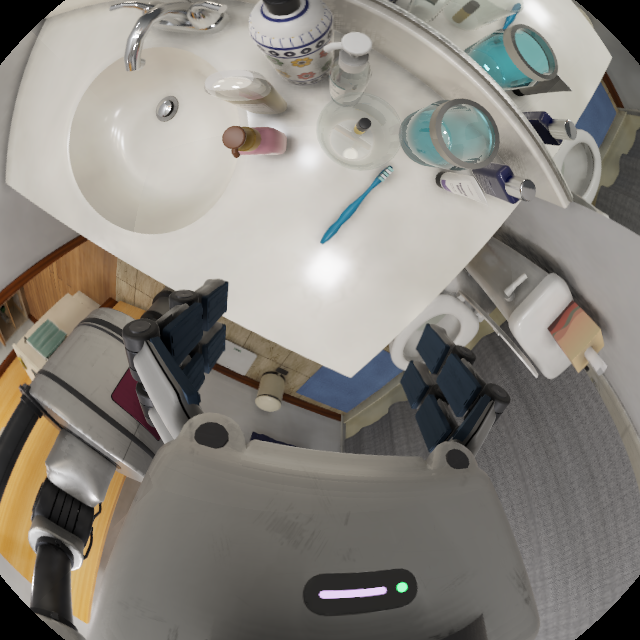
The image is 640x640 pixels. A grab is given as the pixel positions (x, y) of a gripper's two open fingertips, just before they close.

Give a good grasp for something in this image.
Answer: [[344, 197], [363, 213]]

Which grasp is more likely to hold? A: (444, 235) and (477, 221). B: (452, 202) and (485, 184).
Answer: B

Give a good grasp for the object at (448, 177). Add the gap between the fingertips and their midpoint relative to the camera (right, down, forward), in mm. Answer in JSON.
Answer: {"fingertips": [[458, 168], [474, 207]], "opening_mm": 55, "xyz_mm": [179, -161, 234]}

